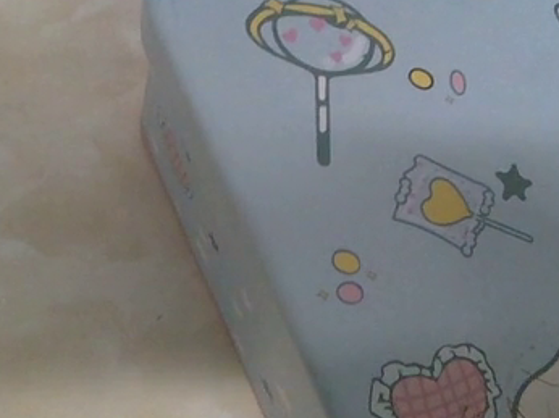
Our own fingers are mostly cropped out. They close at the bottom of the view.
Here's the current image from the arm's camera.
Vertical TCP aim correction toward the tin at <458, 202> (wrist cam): up
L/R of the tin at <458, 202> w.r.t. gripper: right
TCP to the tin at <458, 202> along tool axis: 1.4 cm
